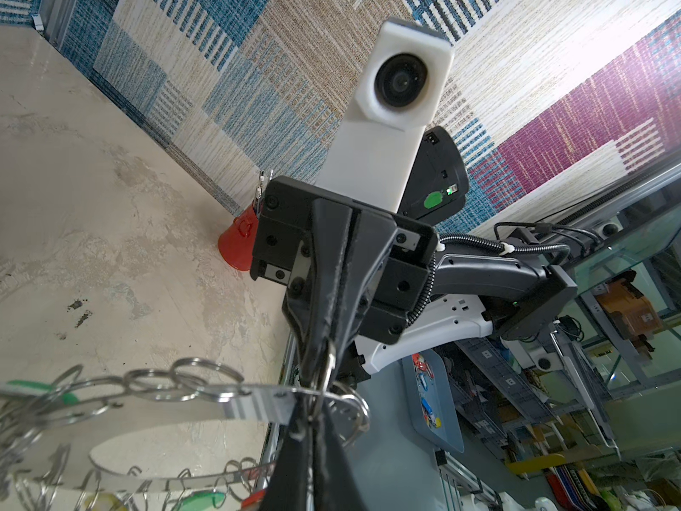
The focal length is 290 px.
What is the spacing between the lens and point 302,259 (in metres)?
0.156

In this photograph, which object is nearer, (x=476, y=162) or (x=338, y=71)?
(x=338, y=71)

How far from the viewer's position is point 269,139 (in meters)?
0.617

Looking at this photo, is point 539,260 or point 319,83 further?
point 319,83

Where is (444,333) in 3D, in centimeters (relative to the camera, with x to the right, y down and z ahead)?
(14.6, 10.4, 43.5)

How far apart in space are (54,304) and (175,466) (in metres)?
0.224

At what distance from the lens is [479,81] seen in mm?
548

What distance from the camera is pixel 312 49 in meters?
0.526

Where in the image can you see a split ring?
(182, 380)

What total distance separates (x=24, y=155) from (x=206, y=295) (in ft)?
1.017

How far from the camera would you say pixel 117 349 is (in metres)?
0.327

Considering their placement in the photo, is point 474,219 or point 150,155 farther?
point 474,219

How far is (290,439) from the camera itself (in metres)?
0.074

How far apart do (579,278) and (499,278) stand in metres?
0.391

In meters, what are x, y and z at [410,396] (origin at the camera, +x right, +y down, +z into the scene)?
(0.185, 0.357, 0.816)

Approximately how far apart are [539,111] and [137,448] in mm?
795

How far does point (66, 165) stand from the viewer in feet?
1.274

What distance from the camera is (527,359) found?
74.6cm
